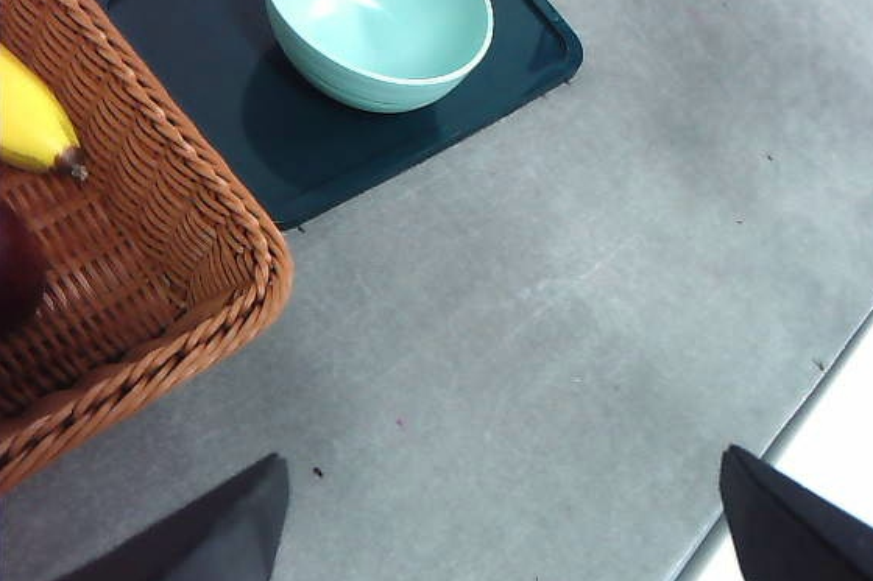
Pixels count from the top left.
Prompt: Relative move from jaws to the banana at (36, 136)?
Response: The fingertips need to go 7.4 inches to the left, 1.3 inches up and 7.1 inches forward.

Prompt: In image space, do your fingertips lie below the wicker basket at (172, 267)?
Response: Yes.

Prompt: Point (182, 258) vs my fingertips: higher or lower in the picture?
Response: In the picture, point (182, 258) appears higher than the fingertips.

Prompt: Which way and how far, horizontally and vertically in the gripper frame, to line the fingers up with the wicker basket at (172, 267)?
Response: Aligning the claw with the wicker basket at (172, 267) in the gripper frame takes 5.8 inches to the left and 1.0 inches down.

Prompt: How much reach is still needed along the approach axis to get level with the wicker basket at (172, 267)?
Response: Something like 7.6 inches.

